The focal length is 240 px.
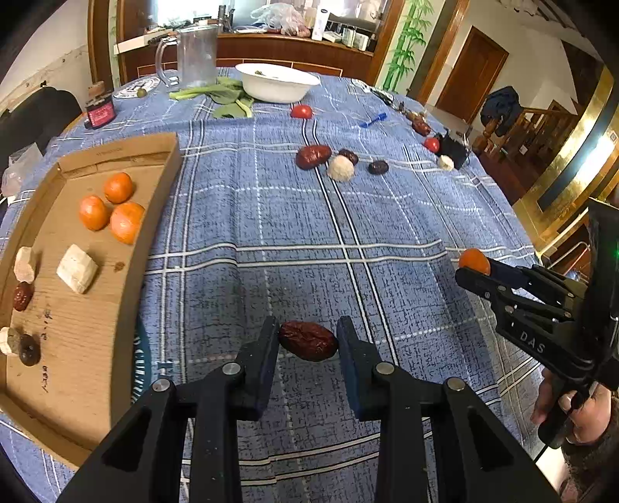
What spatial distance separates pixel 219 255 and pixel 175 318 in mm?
60

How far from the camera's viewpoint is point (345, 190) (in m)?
0.251

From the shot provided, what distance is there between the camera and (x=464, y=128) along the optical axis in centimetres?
314.2

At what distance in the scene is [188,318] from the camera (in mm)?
148

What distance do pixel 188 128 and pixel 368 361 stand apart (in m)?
0.329

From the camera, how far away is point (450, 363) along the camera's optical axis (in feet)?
0.534

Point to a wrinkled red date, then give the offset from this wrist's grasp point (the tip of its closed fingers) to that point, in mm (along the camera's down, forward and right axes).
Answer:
[308, 341], offset (3, -23, 0)

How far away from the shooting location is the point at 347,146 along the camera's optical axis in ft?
1.003

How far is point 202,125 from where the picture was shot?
25.8 centimetres

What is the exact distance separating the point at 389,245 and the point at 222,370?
7.38 inches

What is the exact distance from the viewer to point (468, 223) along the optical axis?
27.2cm

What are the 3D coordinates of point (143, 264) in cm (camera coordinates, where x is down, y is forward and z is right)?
(0.3, 15.0, -12.5)

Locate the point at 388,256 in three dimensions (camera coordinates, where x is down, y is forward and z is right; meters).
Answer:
(-0.004, 0.210, 0.073)

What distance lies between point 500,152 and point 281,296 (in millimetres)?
3618

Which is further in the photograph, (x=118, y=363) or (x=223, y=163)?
(x=223, y=163)

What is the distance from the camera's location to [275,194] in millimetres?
225

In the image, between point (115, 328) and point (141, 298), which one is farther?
point (141, 298)

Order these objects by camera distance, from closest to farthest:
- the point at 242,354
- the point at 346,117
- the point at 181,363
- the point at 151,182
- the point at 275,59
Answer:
the point at 242,354 → the point at 181,363 → the point at 151,182 → the point at 346,117 → the point at 275,59
